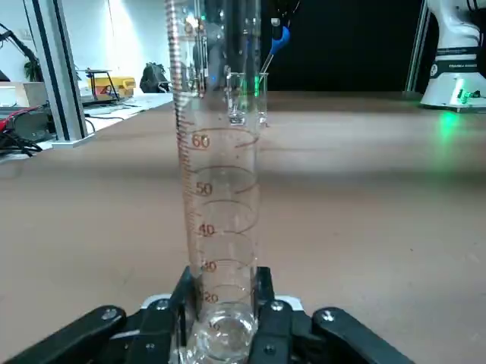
Relative to the camera, the graduated cylinder at column 220, row 190 sits at a depth of 111mm.
From where the picture was taken, the spot at column 340, row 149 is about 519mm away.
The spot at column 127, row 223 is at a depth of 280mm.
The distance between the lens and the spot at column 181, row 259 is 228mm.
